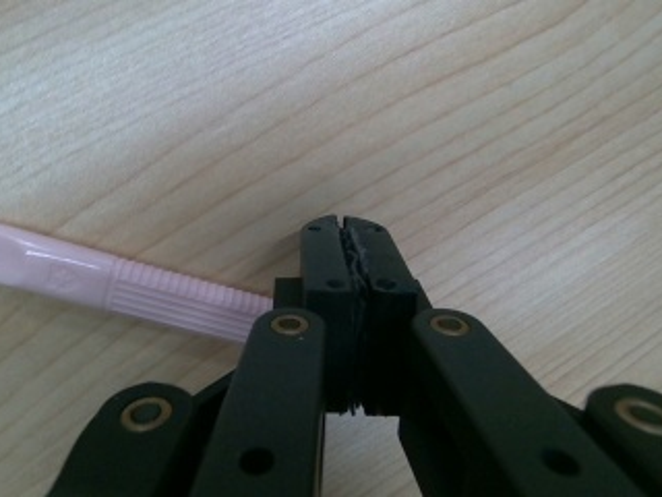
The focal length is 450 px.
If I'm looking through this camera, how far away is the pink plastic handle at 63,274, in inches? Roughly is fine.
4 inches.
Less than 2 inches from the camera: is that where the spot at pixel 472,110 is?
No.
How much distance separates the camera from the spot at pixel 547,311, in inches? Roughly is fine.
5 inches.
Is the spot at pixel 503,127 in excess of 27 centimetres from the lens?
No.
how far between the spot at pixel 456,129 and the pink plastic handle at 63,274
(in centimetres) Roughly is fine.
10 centimetres.
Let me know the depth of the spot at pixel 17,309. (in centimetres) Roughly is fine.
9 centimetres.
